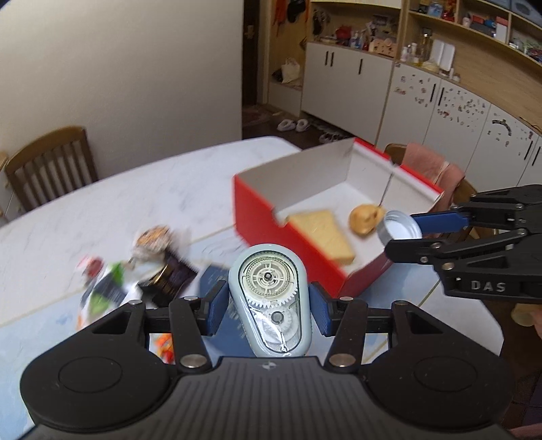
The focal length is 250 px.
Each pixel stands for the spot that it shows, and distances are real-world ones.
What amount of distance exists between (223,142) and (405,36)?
165.2 cm

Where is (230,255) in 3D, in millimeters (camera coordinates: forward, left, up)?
(380, 58, -44)

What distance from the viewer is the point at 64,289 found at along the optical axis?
0.989 ft

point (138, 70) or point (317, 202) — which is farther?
point (138, 70)

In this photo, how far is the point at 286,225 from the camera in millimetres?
281

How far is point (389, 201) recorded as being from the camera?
0.46 meters

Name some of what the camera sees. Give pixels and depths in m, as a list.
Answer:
- tape dispenser [269, 298]: 0.143 m

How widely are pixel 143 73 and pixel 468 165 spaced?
205.8 centimetres

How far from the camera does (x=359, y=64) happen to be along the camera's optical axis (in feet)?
5.72

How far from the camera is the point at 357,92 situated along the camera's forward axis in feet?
6.26

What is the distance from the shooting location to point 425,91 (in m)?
1.40

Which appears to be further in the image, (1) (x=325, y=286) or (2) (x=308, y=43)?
(2) (x=308, y=43)

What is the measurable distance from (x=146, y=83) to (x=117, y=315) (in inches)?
48.02

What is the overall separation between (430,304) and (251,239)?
0.30 m

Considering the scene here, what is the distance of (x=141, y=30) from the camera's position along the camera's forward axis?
76.1 cm

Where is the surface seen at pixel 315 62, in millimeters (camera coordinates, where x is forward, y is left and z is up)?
(2102, -467, 1618)

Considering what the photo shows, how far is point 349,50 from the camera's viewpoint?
5.751ft
